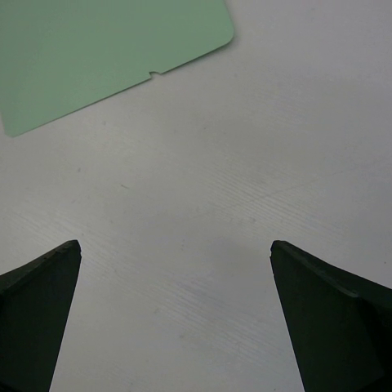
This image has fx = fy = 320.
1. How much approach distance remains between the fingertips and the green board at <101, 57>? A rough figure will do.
around 31 centimeters
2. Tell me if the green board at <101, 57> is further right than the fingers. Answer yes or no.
no
